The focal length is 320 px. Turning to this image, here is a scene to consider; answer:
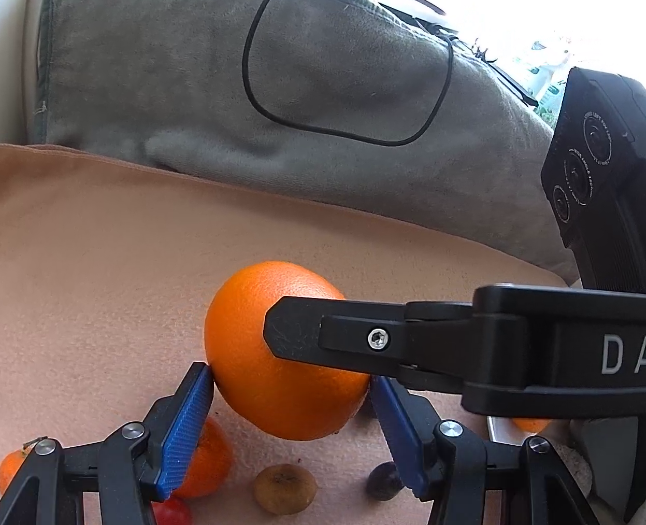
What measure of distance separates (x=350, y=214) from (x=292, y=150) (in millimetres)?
85

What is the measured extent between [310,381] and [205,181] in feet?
0.69

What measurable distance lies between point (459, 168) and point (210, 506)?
1.013 ft

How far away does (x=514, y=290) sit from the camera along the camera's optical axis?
43 millimetres

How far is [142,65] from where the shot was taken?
182mm

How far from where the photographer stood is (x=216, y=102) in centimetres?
21.4

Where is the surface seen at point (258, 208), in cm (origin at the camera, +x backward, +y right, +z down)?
(-26.4, -5.4, -4.6)

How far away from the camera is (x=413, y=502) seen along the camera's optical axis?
0.468 feet

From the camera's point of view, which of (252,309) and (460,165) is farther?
(460,165)

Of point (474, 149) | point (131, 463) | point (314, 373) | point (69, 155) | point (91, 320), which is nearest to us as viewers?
point (131, 463)

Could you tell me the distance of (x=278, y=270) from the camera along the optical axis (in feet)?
0.40

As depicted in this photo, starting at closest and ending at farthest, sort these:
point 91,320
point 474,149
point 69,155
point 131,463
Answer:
point 131,463 < point 91,320 < point 69,155 < point 474,149

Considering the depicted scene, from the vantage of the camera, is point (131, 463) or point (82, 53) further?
point (82, 53)

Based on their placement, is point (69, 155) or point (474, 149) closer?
point (69, 155)

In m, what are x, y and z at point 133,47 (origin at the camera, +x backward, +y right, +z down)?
(-0.169, -0.137, -0.168)

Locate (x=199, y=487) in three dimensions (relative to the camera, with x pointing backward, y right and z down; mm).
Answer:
(-100, -49, 93)

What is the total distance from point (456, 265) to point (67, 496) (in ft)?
1.18

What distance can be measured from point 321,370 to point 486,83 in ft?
0.92

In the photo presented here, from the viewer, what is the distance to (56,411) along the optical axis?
10.3 centimetres

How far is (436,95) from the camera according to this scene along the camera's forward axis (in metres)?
0.23

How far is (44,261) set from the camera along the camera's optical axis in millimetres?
151

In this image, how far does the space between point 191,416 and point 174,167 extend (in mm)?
220

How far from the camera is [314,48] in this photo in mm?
189
